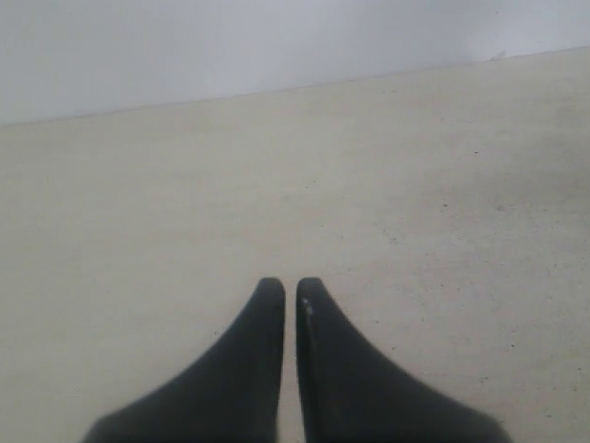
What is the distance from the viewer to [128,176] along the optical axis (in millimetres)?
520

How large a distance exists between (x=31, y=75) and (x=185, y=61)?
0.658ft

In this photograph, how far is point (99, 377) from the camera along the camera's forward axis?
1.041 feet

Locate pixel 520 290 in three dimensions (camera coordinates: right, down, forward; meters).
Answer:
(0.160, 0.049, 0.339)

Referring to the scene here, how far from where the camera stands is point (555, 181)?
1.437 ft

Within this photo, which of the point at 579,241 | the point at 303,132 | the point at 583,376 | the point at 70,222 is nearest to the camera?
the point at 583,376

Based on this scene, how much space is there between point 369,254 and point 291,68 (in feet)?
1.212

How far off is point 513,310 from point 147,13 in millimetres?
537

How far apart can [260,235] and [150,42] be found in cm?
35.5

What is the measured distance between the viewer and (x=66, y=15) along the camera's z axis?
22.94 inches

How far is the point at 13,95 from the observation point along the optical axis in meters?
0.633

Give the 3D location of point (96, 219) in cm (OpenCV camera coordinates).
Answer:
(-19.4, -0.2, 46.1)

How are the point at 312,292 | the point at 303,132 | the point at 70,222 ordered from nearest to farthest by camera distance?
1. the point at 312,292
2. the point at 70,222
3. the point at 303,132

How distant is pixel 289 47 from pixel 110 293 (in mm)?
416

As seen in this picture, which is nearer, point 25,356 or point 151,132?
point 25,356

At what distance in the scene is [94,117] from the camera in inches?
25.93

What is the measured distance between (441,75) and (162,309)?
50.3 cm

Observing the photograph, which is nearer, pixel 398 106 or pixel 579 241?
pixel 579 241

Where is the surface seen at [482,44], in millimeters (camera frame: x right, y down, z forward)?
(265, -250, 662)

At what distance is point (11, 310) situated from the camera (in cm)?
37.4

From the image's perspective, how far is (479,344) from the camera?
1.010ft

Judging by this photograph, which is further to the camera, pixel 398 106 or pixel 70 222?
pixel 398 106

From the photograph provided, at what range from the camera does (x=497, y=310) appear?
0.328m
